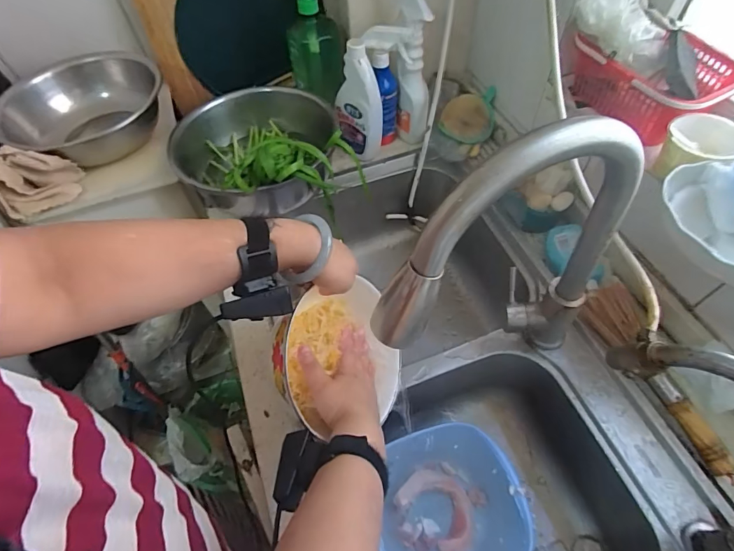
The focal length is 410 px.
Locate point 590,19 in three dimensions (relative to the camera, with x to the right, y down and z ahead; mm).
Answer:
(298, -340, 546)

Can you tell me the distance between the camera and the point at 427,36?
0.820 m

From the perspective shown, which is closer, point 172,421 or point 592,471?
point 592,471

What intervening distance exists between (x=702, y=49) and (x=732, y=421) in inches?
19.52

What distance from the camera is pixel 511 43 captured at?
79.6cm

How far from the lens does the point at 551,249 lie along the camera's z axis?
655mm

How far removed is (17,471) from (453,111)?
2.715ft

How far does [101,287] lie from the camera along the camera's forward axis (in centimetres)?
32.2

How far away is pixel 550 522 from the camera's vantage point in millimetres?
616

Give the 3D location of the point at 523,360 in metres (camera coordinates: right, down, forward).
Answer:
(0.225, 0.123, 0.590)

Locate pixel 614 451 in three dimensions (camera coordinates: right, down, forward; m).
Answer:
(0.312, 0.222, 0.514)

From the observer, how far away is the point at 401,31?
0.685 meters

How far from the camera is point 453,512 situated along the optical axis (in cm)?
59.6

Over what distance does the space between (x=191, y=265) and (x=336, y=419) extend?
0.221 metres

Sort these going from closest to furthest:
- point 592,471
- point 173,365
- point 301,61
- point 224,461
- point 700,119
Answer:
point 700,119, point 592,471, point 301,61, point 224,461, point 173,365

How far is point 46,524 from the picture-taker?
0.826 ft

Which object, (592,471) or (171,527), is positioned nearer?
(171,527)

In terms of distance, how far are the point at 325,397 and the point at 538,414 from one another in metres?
0.399

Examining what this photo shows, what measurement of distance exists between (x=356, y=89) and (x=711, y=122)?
51.0 centimetres

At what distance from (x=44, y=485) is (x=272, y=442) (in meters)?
0.303

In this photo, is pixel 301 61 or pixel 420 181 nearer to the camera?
pixel 301 61

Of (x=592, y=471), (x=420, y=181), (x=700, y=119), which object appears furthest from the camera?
(x=420, y=181)

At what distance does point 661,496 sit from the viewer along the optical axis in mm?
481
